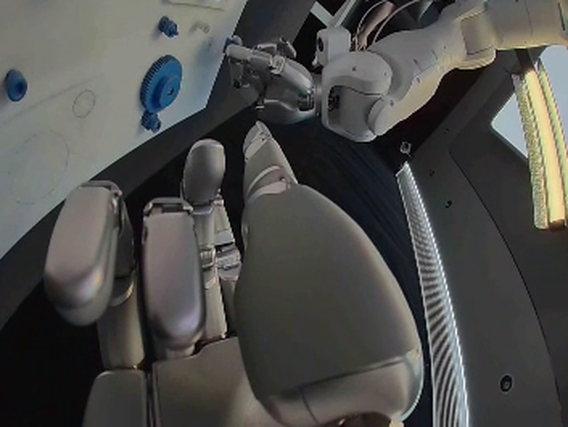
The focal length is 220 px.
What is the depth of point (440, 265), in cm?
143.2
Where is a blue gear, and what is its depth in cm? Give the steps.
Pixel: (160, 87)
Edge pixels: (148, 112), (174, 59)
Apparent size = sqrt((174 - 148)**2 + (112 - 59)**2) = 59 px
Real size ~ 5.9 cm
Depth = focal length * real size / apparent size = 220 * 5.9 / 59 = 22.0 cm
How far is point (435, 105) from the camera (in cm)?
220.8
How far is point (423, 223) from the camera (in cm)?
183.4
